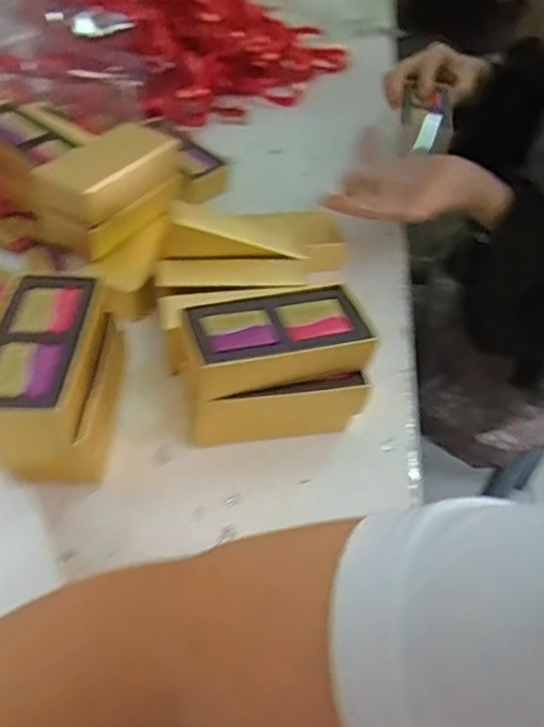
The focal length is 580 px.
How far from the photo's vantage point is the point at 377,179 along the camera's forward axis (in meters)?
0.505

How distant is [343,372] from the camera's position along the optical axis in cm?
38.1

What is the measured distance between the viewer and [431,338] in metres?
0.782

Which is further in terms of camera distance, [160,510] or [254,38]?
[254,38]

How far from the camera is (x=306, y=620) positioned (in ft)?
0.556

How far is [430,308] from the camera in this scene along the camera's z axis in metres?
0.771

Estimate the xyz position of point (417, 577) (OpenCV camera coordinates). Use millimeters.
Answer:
(42, 62, 168)

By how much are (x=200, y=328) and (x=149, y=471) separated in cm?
10.5

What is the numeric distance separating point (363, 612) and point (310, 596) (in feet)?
0.056

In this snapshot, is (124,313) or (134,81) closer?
(124,313)

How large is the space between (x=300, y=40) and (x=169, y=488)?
780 mm

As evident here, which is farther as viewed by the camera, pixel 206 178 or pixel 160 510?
pixel 206 178

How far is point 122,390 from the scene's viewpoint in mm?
412

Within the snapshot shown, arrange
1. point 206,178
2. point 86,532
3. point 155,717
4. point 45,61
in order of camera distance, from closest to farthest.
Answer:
point 155,717, point 86,532, point 206,178, point 45,61

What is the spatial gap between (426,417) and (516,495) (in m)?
0.553

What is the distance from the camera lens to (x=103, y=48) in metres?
0.690

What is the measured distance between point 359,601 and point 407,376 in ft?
1.050

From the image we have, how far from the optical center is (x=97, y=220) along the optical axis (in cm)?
45.6

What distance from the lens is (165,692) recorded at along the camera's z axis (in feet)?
0.577

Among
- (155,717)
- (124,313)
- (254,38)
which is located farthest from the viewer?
(254,38)

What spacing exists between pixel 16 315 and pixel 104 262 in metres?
0.151

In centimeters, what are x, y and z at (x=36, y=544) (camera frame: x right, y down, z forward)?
(-13.1, 10.0, 32.1)

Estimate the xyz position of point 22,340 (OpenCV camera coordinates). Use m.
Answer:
(-0.145, -0.013, 0.336)
